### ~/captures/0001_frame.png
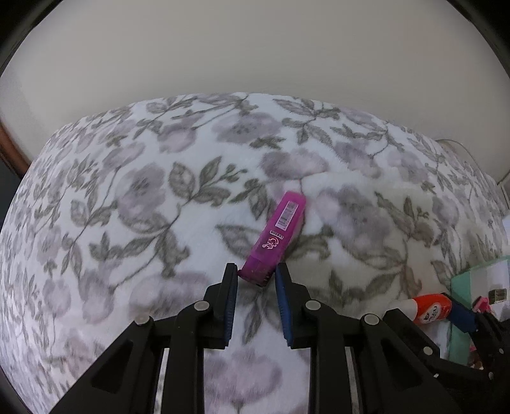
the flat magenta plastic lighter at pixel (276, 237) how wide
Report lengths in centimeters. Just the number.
2.1
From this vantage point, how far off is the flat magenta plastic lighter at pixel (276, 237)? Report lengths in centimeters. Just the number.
13.3
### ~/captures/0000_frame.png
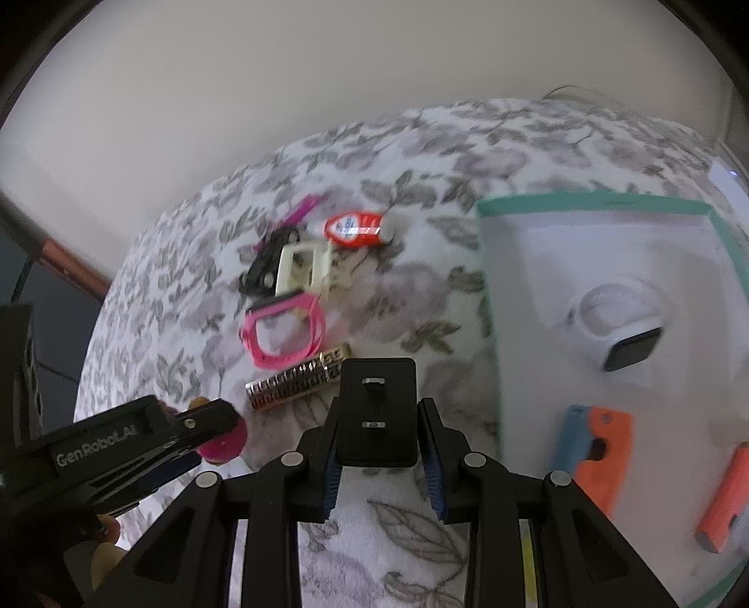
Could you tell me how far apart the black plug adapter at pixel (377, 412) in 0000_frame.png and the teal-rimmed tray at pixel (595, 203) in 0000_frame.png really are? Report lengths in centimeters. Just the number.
19.4
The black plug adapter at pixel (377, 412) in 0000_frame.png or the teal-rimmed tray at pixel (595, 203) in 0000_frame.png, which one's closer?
black plug adapter
